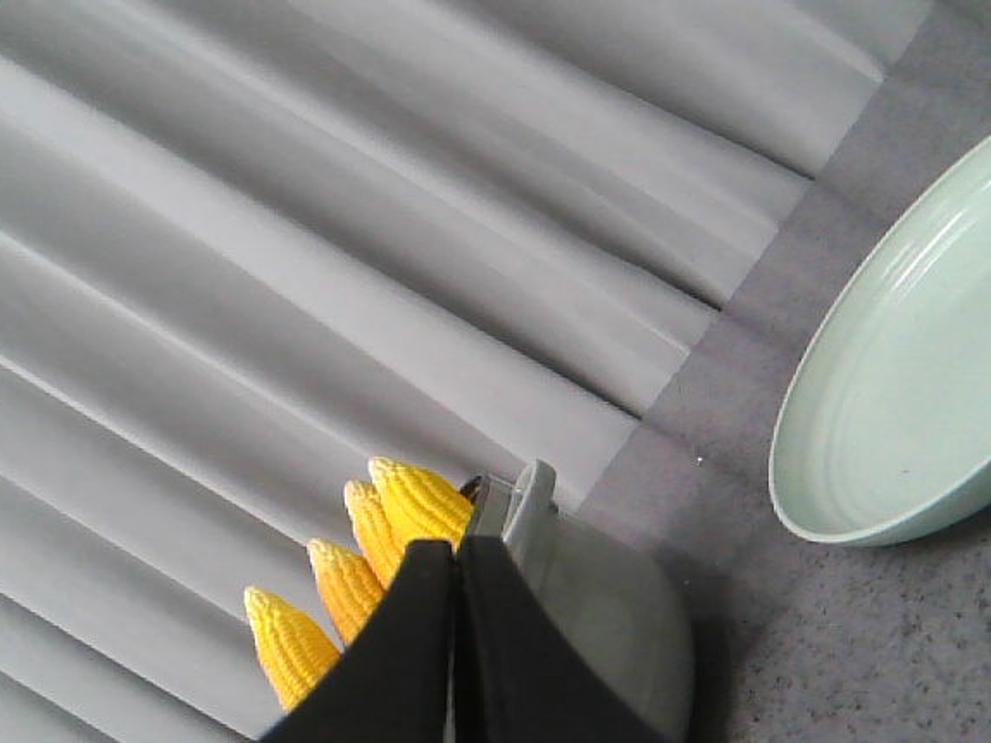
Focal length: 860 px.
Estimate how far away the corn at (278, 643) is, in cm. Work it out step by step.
True size ≈ 3.8 cm
Opposite edges: (257, 654), (316, 625)
Apparent size = √((316 − 257)² + (654 − 625)²) = 66 px
Depth = focal length × true size ÷ apparent size = 860 × 3.8 ÷ 66 = 49.5 cm
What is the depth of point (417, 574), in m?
0.103
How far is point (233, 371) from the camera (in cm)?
87.1
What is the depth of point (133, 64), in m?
0.777
